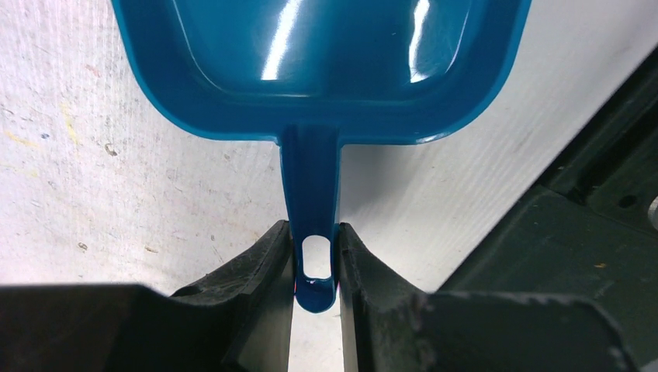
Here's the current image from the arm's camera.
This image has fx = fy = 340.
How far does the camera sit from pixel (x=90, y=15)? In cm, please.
Around 12.0 cm.
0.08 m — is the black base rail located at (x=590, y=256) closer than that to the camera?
No
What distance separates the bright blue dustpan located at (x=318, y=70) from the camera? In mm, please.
It's roughly 120 mm from the lens.
